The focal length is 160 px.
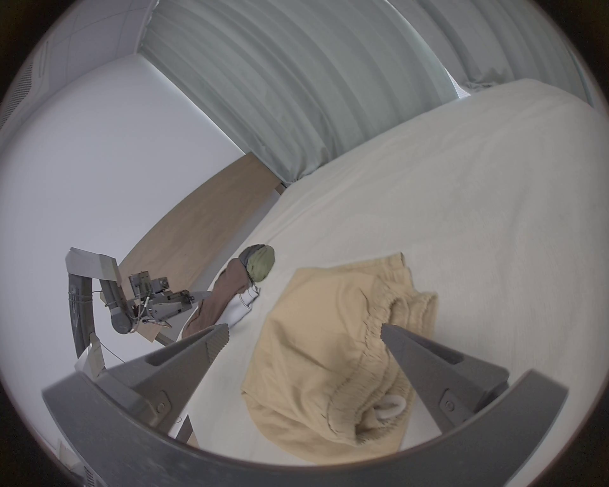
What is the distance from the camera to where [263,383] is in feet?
0.570

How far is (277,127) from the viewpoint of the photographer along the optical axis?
1083mm

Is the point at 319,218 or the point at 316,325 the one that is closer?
the point at 316,325

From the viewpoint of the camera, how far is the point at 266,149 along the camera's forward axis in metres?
1.264

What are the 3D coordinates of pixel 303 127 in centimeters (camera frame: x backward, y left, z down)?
(-100.8, 0.6, -81.9)

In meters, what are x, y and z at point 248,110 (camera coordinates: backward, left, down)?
(-1.023, 0.432, -1.038)

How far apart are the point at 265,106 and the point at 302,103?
295 mm

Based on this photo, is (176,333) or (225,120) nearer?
(176,333)

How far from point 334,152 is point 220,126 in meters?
1.007

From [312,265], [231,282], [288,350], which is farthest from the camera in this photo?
[231,282]

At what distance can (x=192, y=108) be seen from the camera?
1.026 meters

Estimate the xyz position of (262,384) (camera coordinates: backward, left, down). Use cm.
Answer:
(-17.4, 5.5, 18.6)

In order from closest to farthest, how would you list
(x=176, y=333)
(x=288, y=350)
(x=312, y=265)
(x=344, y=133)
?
(x=288, y=350) → (x=312, y=265) → (x=176, y=333) → (x=344, y=133)

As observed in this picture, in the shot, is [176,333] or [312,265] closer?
[312,265]

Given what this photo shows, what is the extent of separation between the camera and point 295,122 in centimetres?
100.8

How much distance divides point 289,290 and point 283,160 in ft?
4.153

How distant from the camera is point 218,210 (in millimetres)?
1018

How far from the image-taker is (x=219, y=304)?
18.16 inches

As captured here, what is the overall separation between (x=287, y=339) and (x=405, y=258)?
19.7cm

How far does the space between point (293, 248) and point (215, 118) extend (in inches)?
56.80

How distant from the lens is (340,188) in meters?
0.582

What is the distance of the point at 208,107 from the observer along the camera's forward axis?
3.356 ft

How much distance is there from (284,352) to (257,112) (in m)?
1.459
